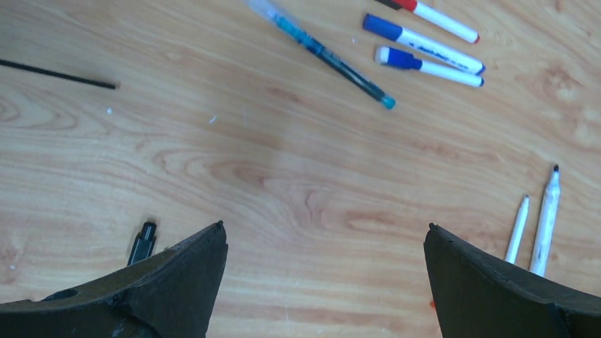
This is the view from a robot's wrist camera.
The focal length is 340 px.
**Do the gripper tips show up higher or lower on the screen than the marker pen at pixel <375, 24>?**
The gripper tips are lower in the picture.

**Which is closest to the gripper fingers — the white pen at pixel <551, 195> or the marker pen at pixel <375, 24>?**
It would be the marker pen.

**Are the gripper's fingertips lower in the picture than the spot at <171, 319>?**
No.

